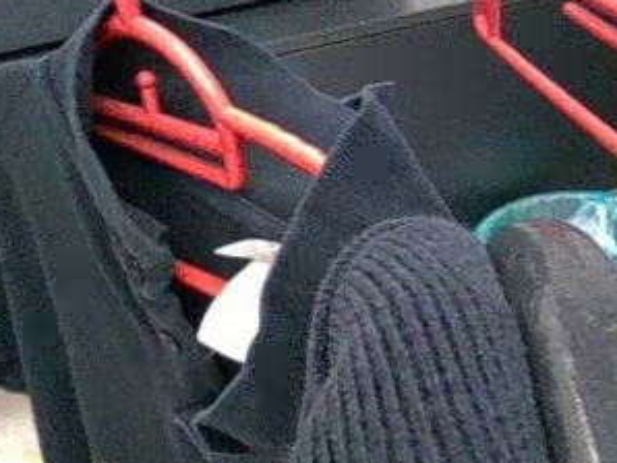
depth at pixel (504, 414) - 6.1 centimetres
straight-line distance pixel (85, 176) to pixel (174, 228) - 3.7 centimetres
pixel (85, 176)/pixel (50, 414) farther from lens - pixel (50, 414)
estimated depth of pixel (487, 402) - 6.2 centimetres
